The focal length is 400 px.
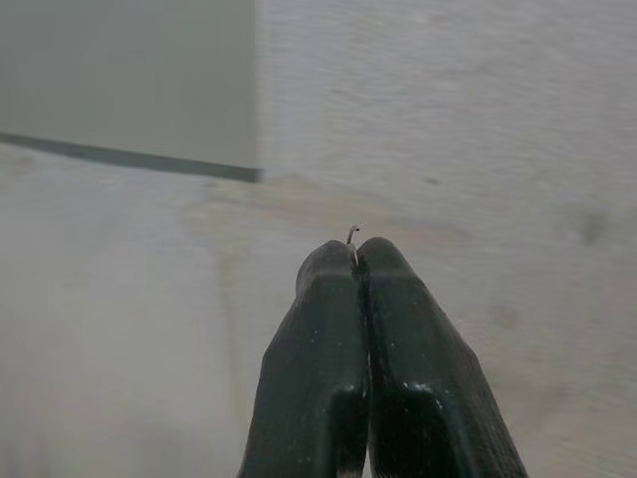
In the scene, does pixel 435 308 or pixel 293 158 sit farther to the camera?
pixel 293 158

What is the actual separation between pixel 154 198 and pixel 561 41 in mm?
232

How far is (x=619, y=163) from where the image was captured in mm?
166

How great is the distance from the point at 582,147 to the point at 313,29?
0.419ft

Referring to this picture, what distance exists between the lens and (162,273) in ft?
0.948

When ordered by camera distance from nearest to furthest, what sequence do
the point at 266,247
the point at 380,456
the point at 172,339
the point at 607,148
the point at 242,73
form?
the point at 380,456 → the point at 607,148 → the point at 242,73 → the point at 266,247 → the point at 172,339

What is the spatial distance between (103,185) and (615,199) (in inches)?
11.44

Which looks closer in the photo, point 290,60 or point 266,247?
point 290,60

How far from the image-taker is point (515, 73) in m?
0.165

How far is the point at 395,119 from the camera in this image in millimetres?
189

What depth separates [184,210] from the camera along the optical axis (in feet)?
0.842

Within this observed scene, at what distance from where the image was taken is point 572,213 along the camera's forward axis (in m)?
0.180

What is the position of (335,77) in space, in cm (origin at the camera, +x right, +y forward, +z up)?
(0.8, 19.0, 7.4)

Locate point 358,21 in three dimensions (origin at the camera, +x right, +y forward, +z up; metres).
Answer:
(0.017, 0.176, 0.093)

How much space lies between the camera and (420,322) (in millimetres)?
65

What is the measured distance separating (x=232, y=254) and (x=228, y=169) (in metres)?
0.057

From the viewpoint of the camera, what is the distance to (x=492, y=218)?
0.636ft

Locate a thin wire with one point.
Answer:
[351, 232]
